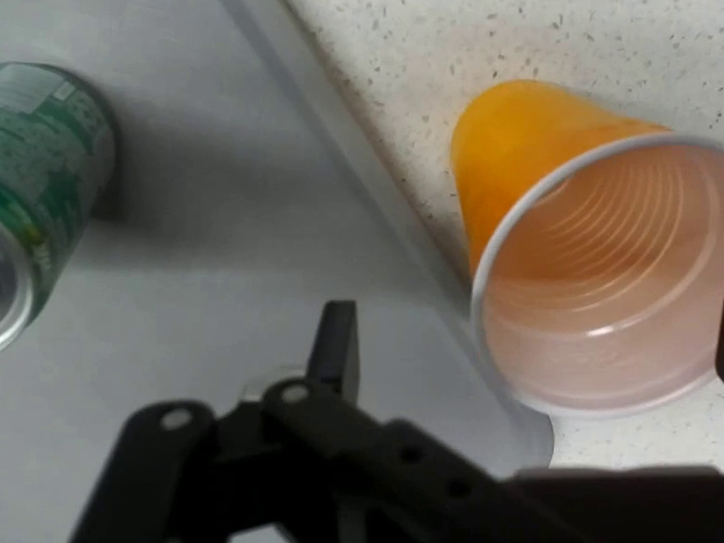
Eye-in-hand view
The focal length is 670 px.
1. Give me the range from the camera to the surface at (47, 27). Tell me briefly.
The camera sees the surface at (47, 27) at a depth of 249 millimeters.
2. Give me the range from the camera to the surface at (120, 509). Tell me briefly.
The camera sees the surface at (120, 509) at a depth of 93 millimeters.
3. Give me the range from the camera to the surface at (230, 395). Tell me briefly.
The camera sees the surface at (230, 395) at a depth of 332 millimeters.
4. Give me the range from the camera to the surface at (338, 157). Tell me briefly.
The camera sees the surface at (338, 157) at a depth of 277 millimeters.
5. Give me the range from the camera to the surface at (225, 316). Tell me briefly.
The camera sees the surface at (225, 316) at a depth of 311 millimeters.
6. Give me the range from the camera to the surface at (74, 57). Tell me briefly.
The camera sees the surface at (74, 57) at a depth of 254 millimeters.
